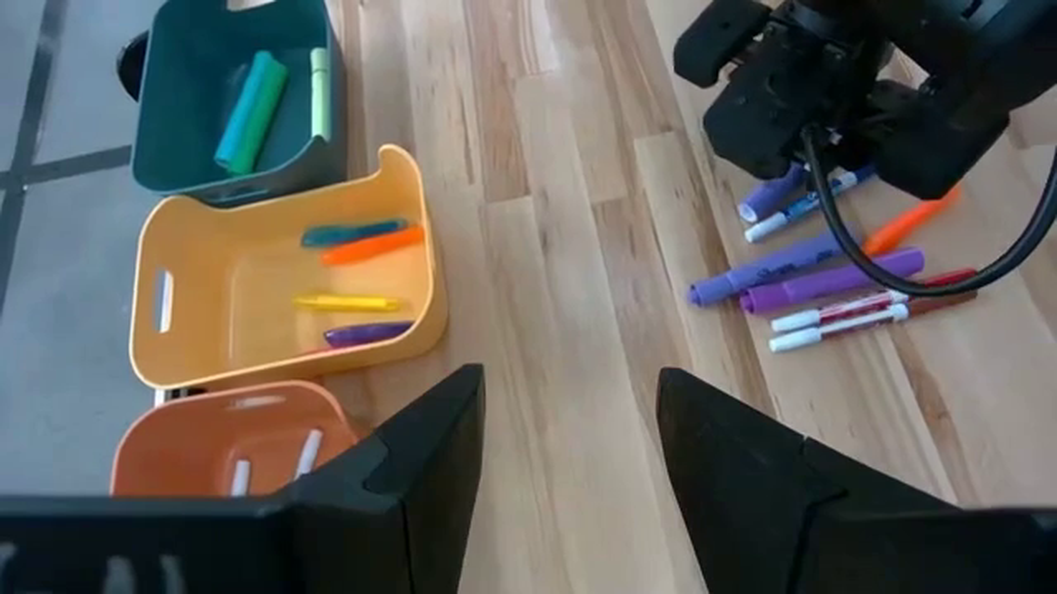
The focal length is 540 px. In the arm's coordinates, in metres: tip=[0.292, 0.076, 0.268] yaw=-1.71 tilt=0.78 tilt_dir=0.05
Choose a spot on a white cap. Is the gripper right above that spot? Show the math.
White cap: at (805, 337)
Going straight down, the gripper lands at: (627, 493)
Gap right in the image ≈ 0.126 m
Gap up in the image ≈ 0.096 m
Image right, in the arm's axes = (cos(yaw), sin(yaw)) = (cos(-1.71), sin(-1.71)) = (-0.139, -0.990)
Image up, in the arm's axes = (-sin(yaw), cos(yaw)) = (0.990, -0.139)
Move = gap right × image right + gap up × image up = 0.126 × (-0.139, -0.990) + 0.096 × (0.990, -0.139) = (0.078, -0.138) m
New position = tip + move = (0.292, 0.076) + (0.078, -0.138) = (0.370, -0.062) m
Length of the move = √(0.078² + (-0.138)²) = 0.159 m
Lined up (within 0.02 m)? 0.159 ≥ 0.02, so no
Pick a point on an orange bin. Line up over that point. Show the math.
Orange bin: at (225, 335)
Going straight down, the gripper lands at: (627, 493)
Gap right in the image ≈ -0.299 m
Gap up in the image ≈ 0.120 m
Image right, in the arm's axes = (cos(yaw), sin(yaw)) = (cos(-1.71), sin(-1.71)) = (-0.139, -0.990)
Image up, in the arm's axes = (-sin(yaw), cos(yaw)) = (0.990, -0.139)
Move = gap right × image right + gap up × image up = -0.299 × (-0.139, -0.990) + 0.120 × (0.990, -0.139) = (0.160, 0.279) m
New position = tip + move = (0.292, 0.076) + (0.160, 0.279) = (0.452, 0.355) m
Length of the move = √(0.160² + 0.279²) = 0.322 m
Already lined up (within 0.02 m)? 0.322 ≥ 0.02, so no
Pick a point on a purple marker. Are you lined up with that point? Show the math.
Purple marker: at (768, 297)
Going straight down, the gripper lands at: (627, 493)
Gap right in the image ≈ 0.106 m
Gap up in the image ≈ 0.124 m
Image right, in the arm's axes = (cos(yaw), sin(yaw)) = (cos(-1.71), sin(-1.71)) = (-0.139, -0.990)
Image up, in the arm's axes = (-sin(yaw), cos(yaw)) = (0.990, -0.139)
Move = gap right × image right + gap up × image up = 0.106 × (-0.139, -0.990) + 0.124 × (0.990, -0.139) = (0.108, -0.122) m
New position = tip + move = (0.292, 0.076) + (0.108, -0.122) = (0.400, -0.046) m
Length of the move = √(0.108² + (-0.122)²) = 0.163 m
Lined up (within 0.02 m)? 0.163 ≥ 0.02, so no
